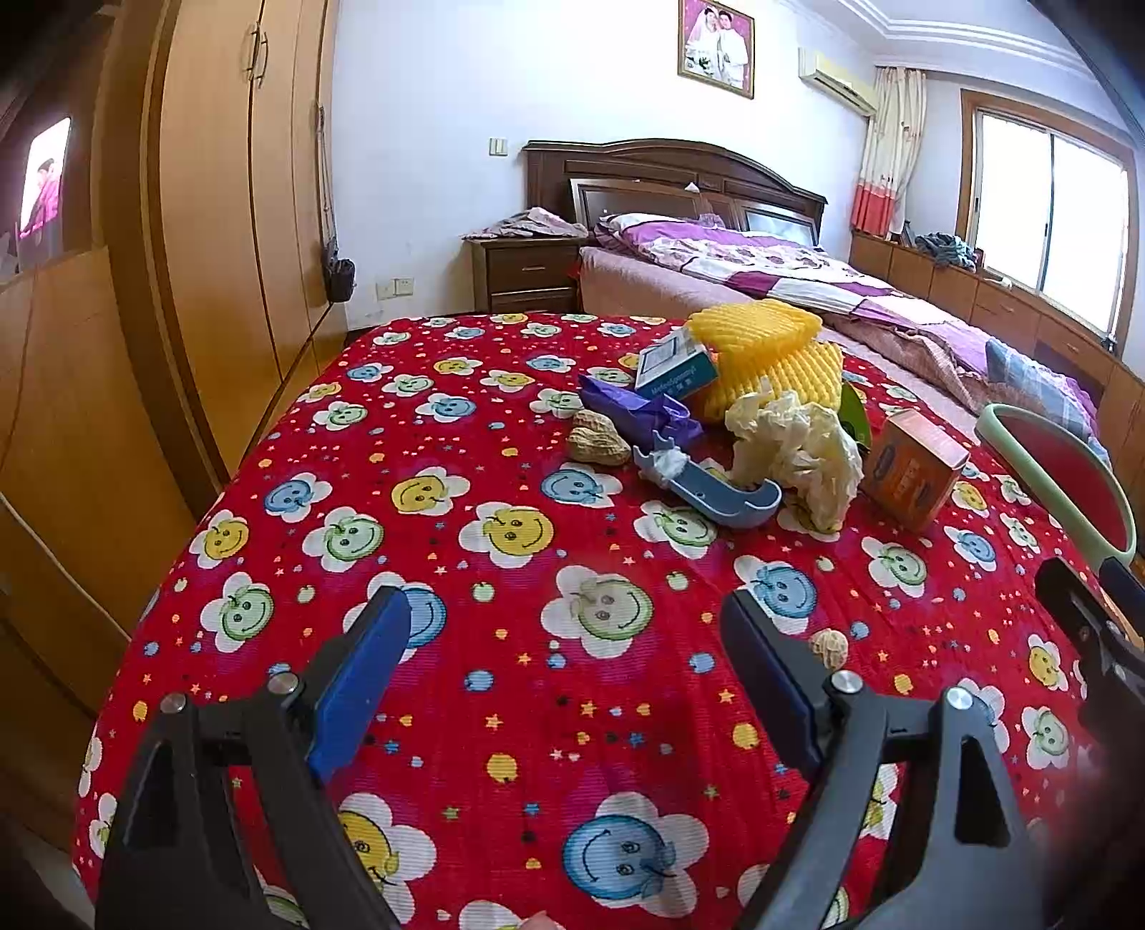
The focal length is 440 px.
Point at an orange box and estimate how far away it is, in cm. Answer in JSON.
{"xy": [912, 469], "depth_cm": 17.2}
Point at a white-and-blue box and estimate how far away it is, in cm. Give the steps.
Position in the image: (678, 366)
Edges: (634, 389), (706, 348)
Apparent span = √((706 - 634)² + (389 - 348)²) = 83 px
Real span ≈ 4.9 cm
Distance = focal length · real span / apparent span = 440 · 4.9 / 83 = 26.0 cm
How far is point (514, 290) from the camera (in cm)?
172.6
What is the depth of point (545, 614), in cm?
14.9
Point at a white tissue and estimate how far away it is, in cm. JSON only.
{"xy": [793, 443], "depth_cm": 17.3}
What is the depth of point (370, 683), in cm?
8.3
